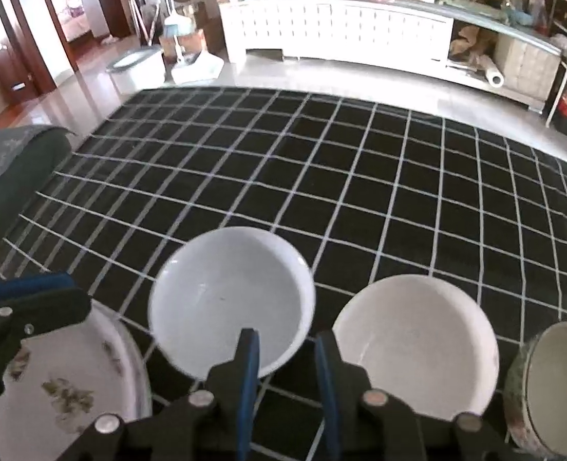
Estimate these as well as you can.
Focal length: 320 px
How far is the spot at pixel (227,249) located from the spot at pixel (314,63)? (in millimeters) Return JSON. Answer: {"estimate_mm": 1567}
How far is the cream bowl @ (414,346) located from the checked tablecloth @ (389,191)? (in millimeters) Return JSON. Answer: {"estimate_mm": 176}
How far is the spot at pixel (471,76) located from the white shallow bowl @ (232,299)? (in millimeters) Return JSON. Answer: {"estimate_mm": 1633}
